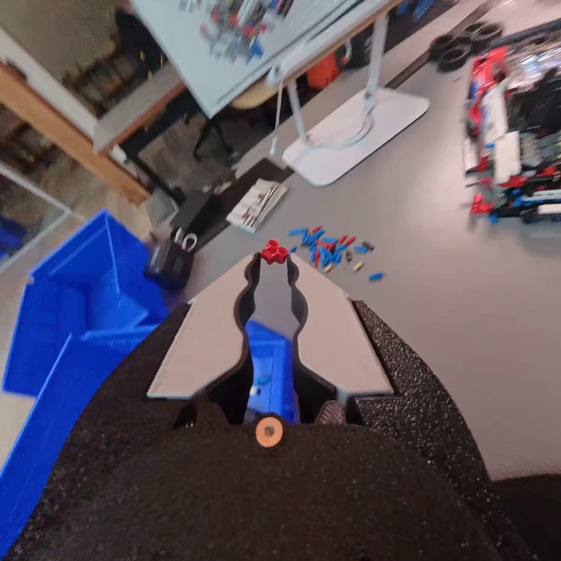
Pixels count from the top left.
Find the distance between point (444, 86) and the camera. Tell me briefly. Roughly 38.9 cm from the viewpoint.
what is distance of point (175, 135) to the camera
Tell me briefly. It's roughly 296.5 cm from the lens.
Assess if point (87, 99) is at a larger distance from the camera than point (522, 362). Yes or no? yes
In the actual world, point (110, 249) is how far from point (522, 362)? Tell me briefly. Estimated: 68.7 cm.
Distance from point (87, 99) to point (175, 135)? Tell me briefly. Somewhere around 153.1 cm.
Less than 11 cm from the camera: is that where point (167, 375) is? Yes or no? yes
